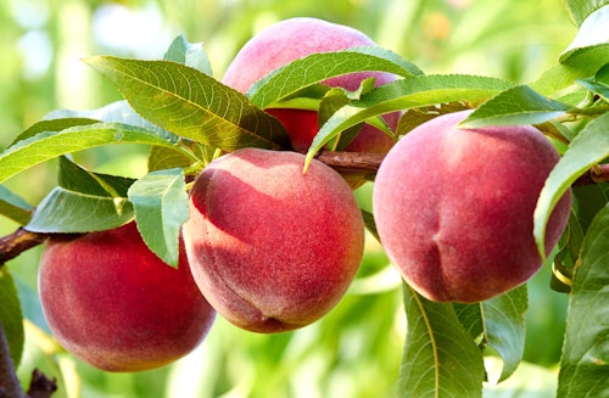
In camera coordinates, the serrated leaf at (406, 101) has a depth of 20.6 inches.
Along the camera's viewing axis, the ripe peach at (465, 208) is 19.3 inches out.
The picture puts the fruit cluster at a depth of 21.1 inches.
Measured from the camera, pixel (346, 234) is 21.5 inches away.
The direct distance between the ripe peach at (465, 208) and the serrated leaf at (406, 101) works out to 2.1 inches.
